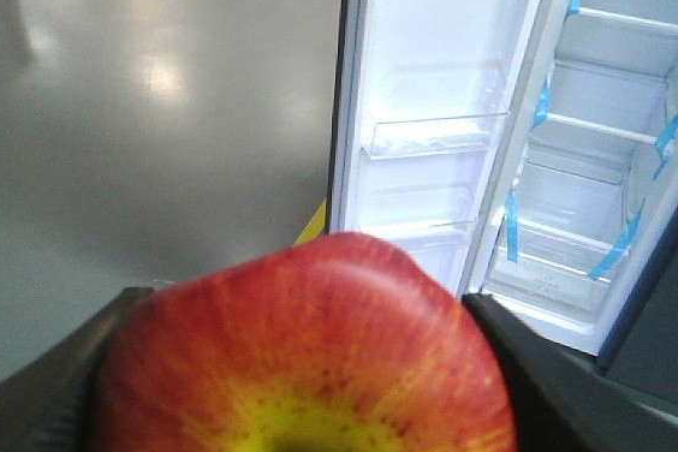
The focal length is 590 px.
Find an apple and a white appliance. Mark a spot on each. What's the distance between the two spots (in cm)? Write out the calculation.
Apple: pixel (316, 367), depth ≈ 8.2 cm
White appliance: pixel (513, 143), depth ≈ 127.7 cm
Offset in the image plane ≈ 45.2 cm
Depth offset = 127.7 - 8.2 = 119.5 cm
Distance = √(offset in the image plane² + depth offset²) = √(45.2² + 119.5²) = 127.8 cm
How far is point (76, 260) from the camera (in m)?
1.810
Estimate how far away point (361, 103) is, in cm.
109.4
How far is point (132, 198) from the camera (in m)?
2.045
